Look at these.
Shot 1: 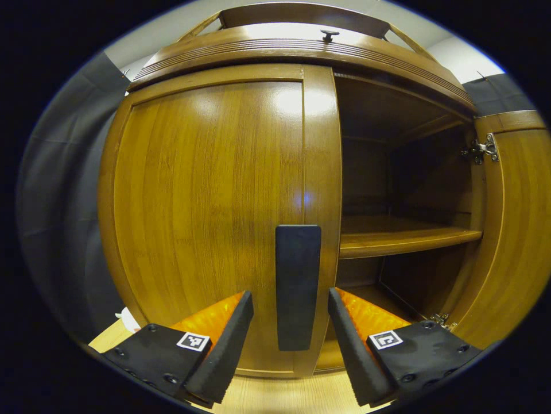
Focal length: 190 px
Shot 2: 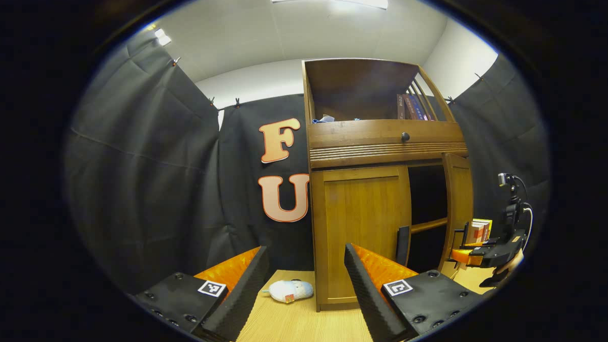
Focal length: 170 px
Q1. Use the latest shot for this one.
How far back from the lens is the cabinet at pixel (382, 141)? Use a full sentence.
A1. The range from the camera to the cabinet at pixel (382, 141) is 36.2 centimetres.

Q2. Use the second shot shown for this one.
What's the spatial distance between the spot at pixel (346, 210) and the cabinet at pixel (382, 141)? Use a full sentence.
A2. The distance separating the spot at pixel (346, 210) and the cabinet at pixel (382, 141) is roughly 21.2 centimetres.

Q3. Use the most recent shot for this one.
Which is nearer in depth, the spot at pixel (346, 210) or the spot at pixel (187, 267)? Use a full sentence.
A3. Between the spot at pixel (346, 210) and the spot at pixel (187, 267), the one closer to the camera is the spot at pixel (346, 210).

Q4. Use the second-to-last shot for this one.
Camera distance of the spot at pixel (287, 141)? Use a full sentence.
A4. From the lens, the spot at pixel (287, 141) is about 15.2 centimetres away.

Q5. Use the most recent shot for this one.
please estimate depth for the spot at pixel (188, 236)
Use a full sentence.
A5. From the lens, the spot at pixel (188, 236) is about 71.4 centimetres away.

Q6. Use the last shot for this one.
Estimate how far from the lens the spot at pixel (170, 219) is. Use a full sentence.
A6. From where the picture was taken, the spot at pixel (170, 219) is about 64.3 centimetres away.

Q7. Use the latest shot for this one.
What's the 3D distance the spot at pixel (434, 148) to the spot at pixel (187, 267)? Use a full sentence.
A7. Measured point to point, the spot at pixel (434, 148) and the spot at pixel (187, 267) are 129.4 centimetres apart.

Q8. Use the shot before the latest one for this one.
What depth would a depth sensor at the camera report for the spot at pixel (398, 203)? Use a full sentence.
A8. The camera is separated from the spot at pixel (398, 203) by 43.2 centimetres.

